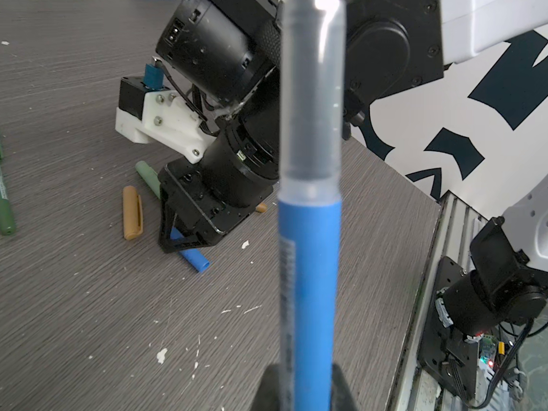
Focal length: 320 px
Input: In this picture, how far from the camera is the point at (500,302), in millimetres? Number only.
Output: 338
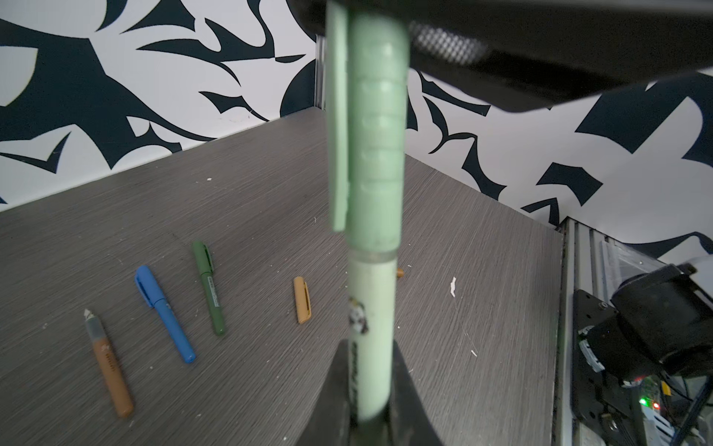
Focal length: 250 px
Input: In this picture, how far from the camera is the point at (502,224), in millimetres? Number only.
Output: 512
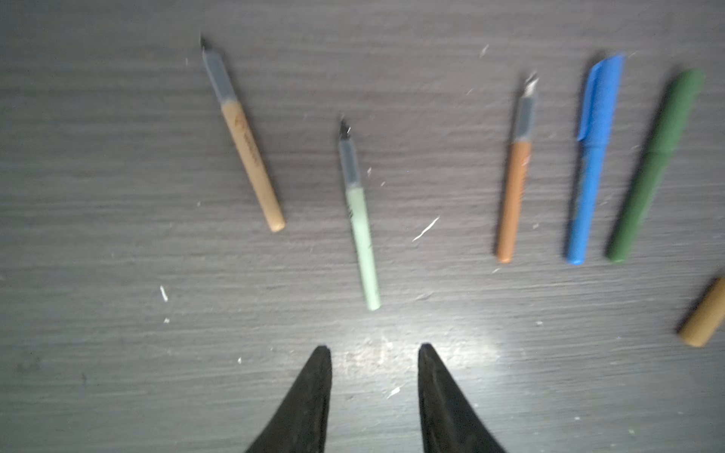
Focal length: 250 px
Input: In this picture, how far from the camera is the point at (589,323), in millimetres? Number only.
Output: 199
